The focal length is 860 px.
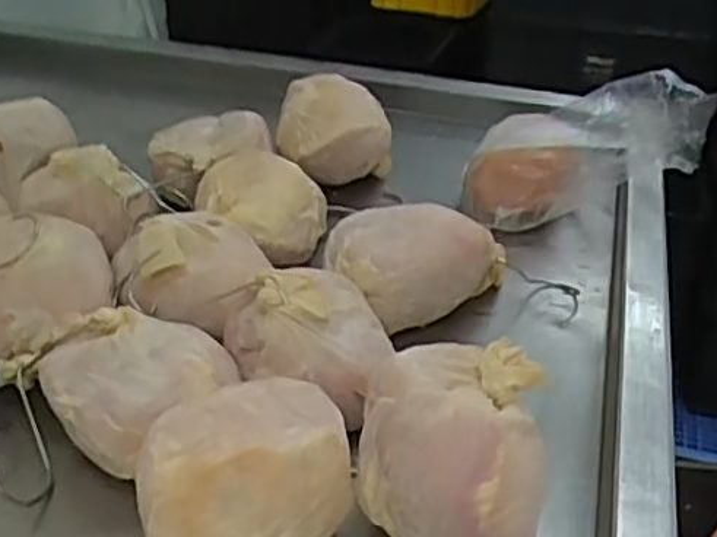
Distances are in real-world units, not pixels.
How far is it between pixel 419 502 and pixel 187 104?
940 millimetres

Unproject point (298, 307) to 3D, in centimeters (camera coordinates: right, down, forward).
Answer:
(-4.4, 2.8, 63.1)

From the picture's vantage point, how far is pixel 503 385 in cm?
52.1

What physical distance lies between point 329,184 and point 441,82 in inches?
11.86

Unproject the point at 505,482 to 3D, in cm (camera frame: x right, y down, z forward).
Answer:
(8.4, 12.2, 49.2)

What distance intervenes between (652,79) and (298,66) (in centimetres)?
52.3

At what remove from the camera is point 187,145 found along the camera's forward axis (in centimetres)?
90.8

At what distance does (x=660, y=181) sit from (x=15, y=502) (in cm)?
65.6

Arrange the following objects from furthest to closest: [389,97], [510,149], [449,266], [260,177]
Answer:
[389,97] → [510,149] → [260,177] → [449,266]

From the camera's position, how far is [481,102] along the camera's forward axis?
1.157m

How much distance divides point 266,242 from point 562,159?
34.0 centimetres

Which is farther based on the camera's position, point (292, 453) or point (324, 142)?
point (324, 142)

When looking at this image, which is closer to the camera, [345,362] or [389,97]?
[345,362]

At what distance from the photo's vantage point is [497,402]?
20.39 inches

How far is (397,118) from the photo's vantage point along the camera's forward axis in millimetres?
1114

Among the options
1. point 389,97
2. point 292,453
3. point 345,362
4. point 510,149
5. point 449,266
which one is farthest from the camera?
point 389,97

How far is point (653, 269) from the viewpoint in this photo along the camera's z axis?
0.762 meters

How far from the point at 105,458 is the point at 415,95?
2.446 ft

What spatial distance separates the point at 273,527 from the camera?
505 mm

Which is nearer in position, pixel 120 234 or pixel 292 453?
pixel 292 453

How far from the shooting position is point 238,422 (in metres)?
0.505

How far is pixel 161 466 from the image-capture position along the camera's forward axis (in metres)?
0.491

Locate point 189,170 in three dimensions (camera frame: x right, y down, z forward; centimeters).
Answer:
(-17.4, -10.1, 88.3)
